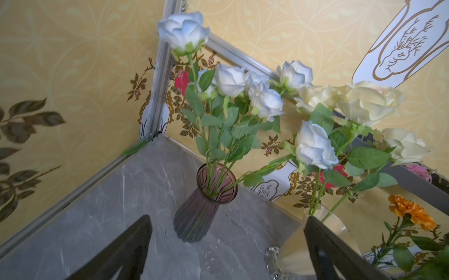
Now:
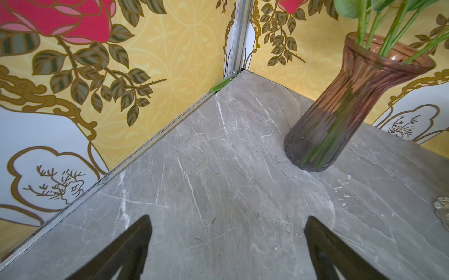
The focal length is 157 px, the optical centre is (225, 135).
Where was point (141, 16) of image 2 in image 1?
[32, 133]
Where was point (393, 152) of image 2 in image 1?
[254, 212]
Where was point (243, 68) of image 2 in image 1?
[160, 131]
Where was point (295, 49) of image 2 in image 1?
[198, 130]
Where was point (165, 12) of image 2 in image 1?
[64, 122]
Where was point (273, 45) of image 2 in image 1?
[183, 122]
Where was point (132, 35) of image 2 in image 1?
[18, 150]
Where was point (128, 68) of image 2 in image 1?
[8, 175]
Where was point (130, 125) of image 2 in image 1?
[1, 220]
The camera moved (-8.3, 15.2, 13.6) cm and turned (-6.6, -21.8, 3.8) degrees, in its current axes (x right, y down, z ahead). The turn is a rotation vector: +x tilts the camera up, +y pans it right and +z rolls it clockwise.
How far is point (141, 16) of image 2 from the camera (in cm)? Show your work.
Same point in image 1: (32, 133)
Lens distortion: small, but non-square pixels can throw off triangulation
Depth by eye ≈ 24.3 cm
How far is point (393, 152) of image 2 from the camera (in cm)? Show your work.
Same point in image 1: (254, 212)
Lens distortion: small, but non-square pixels can throw off triangulation
Depth by eye ≈ 39.3 cm
